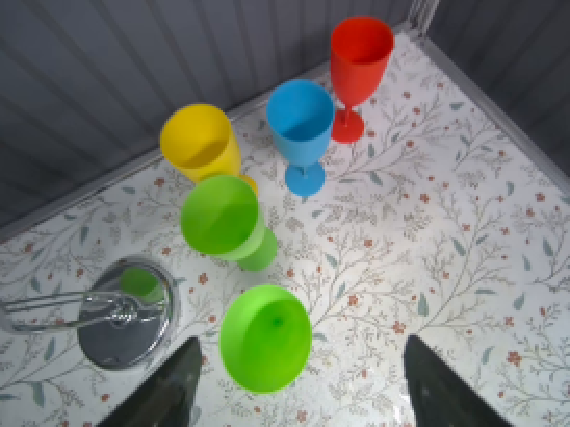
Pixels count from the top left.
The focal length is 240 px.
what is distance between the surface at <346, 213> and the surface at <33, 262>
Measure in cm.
54.3 cm
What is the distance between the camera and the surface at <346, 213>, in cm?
41.2 cm
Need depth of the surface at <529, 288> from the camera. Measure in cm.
34.4 cm
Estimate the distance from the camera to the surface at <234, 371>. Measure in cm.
21.4 cm
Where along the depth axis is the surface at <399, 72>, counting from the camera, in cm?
49.3 cm
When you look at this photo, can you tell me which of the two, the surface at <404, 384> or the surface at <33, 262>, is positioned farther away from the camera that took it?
the surface at <33, 262>
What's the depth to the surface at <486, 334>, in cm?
33.3 cm
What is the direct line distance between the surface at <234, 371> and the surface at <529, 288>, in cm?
44.3 cm
